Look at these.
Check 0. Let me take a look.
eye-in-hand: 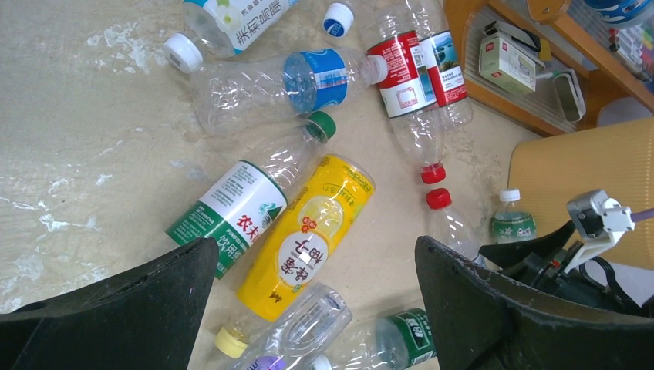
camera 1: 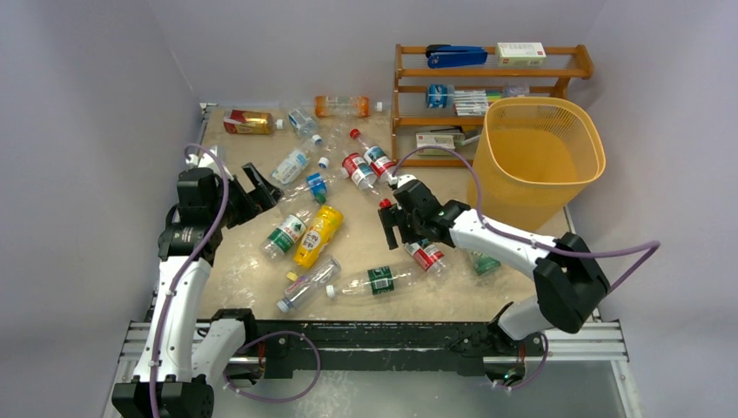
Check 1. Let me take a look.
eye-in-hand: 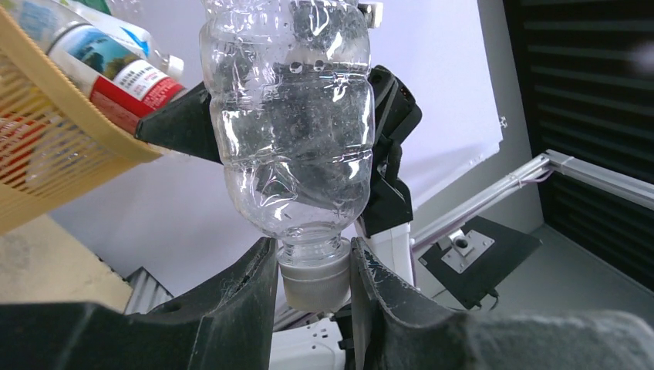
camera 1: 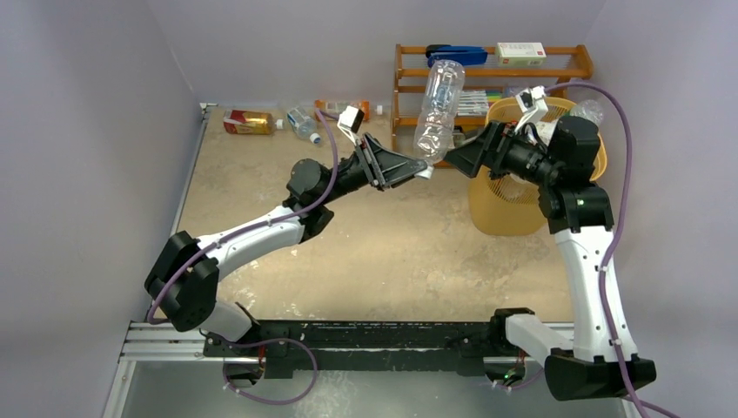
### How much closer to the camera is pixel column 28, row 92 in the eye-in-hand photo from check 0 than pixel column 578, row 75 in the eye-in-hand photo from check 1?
1741 mm.

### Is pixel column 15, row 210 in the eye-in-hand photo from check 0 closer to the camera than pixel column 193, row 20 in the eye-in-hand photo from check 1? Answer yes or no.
Yes.

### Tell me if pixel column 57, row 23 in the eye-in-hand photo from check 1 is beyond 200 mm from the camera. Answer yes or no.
Yes.

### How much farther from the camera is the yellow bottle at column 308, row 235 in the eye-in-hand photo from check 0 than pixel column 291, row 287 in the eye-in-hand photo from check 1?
189 mm.

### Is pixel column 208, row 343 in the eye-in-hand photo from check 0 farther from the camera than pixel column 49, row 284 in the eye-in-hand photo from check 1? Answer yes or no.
No.

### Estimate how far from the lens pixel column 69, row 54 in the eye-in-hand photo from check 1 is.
259 mm.

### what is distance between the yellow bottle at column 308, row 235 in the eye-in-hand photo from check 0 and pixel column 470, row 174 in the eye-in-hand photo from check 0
351 mm.

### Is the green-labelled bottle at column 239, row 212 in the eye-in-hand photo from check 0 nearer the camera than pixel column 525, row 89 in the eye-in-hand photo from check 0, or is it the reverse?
The green-labelled bottle at column 239, row 212 in the eye-in-hand photo from check 0.

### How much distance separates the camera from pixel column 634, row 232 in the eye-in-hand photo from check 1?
2330 mm.

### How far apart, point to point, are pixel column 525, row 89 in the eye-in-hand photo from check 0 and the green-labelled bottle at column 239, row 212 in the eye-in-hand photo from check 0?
526 mm.

